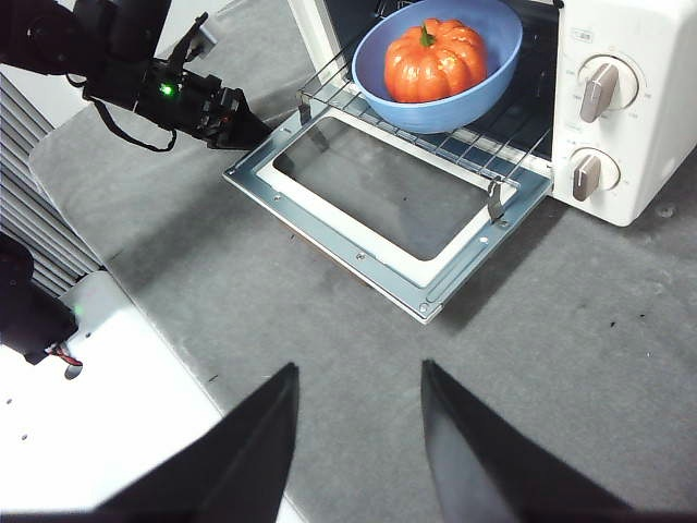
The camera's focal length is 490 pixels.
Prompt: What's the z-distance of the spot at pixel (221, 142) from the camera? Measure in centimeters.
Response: Its depth is about 52.5 cm.

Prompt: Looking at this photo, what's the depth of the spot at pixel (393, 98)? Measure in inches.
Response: Around 16.2 in.

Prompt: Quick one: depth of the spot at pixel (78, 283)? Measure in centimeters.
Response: The depth is 54.5 cm.

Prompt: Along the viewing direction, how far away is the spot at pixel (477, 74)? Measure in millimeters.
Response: About 376 mm from the camera.

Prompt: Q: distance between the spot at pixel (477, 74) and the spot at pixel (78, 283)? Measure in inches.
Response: My estimate is 18.3 in.

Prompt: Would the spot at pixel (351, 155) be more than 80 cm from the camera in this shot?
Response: nope

